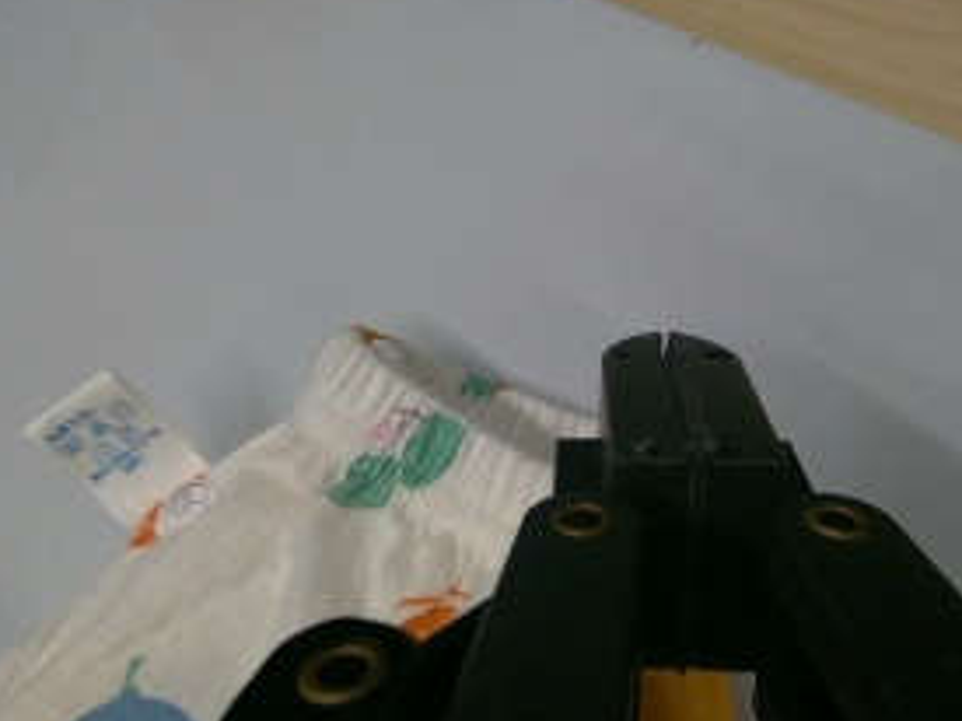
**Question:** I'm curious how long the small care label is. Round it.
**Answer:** 1 in end to end.

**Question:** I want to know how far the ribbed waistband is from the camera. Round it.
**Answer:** Estimated at 6 in.

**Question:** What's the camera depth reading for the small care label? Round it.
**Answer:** Depth: 6 in.

